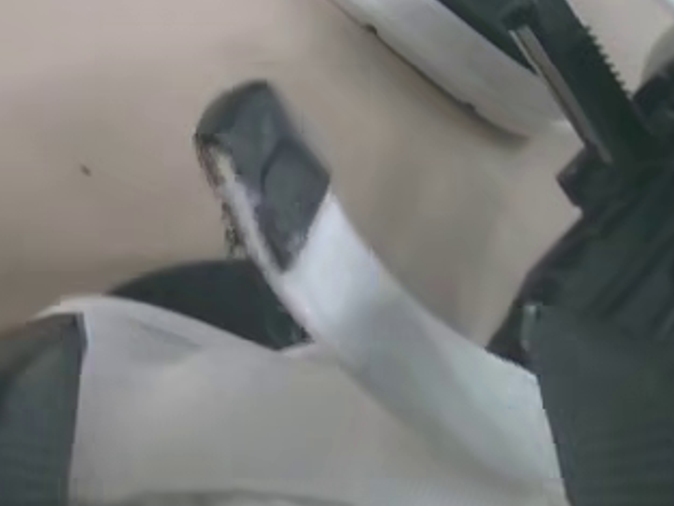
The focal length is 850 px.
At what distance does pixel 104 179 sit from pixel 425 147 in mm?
136

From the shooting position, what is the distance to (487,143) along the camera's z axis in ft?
1.091

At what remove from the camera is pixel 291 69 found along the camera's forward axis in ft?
0.927

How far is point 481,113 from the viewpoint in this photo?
1.077ft

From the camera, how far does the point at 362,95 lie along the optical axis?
0.298 metres

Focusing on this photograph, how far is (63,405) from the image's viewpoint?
81 mm

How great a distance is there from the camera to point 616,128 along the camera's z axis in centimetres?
20.2

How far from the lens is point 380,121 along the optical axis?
0.296 m

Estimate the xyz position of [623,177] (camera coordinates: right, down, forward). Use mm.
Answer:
(64, -17, 201)

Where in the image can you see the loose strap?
[285, 199]

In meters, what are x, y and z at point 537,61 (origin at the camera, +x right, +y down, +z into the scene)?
(0.045, -0.044, 0.203)

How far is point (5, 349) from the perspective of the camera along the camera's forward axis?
7.8 centimetres
